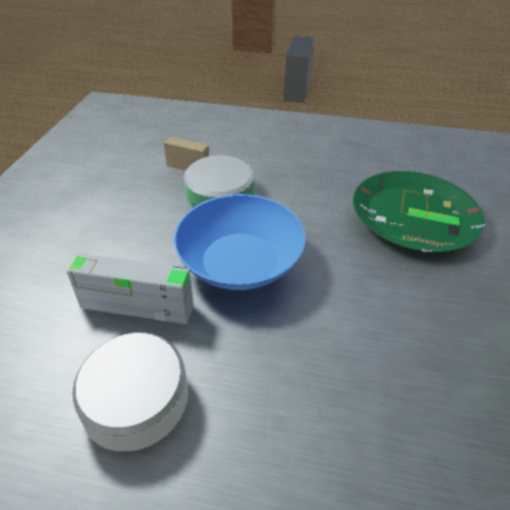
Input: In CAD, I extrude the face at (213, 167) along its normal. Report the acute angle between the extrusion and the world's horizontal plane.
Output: Approximately 90 deg.
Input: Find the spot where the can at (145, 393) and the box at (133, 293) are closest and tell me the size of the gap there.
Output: Approximately 0.035 meters.
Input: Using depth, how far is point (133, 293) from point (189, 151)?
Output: Approximately 0.241 meters.
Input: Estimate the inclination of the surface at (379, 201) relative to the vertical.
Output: Approximately 89 deg.
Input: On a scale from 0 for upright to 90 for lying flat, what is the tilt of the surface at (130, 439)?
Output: Approximately 2 deg.
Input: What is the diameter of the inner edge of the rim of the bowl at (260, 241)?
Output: Approximately 0.129 meters.
